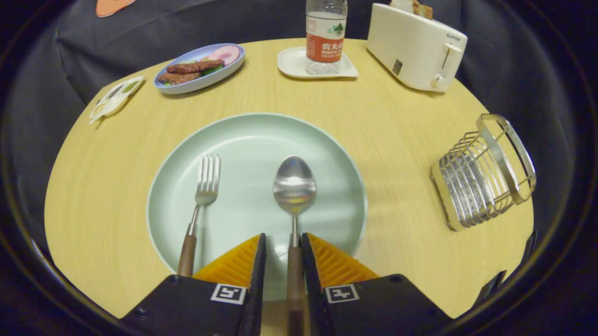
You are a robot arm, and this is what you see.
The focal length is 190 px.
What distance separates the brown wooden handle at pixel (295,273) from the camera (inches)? 4.4
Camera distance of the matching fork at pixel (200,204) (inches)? 6.4
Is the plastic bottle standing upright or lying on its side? The plastic bottle is standing upright.
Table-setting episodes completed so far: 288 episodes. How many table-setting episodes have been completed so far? So far, 288 episodes have been completed.
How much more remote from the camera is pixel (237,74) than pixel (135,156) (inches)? 4.3
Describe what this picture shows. A gripper reaches over a light wooden table set with a pale green plate, cutlery, a toaster, a wire rack, a bottle and a dish of food.
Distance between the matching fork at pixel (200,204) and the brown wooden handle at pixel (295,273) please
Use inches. 4.4
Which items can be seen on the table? The table holds a fork, a spoon, a large round plate, a bottle on a small plate, a toaster, a metal wire rack, a dish of food and a small white dish.
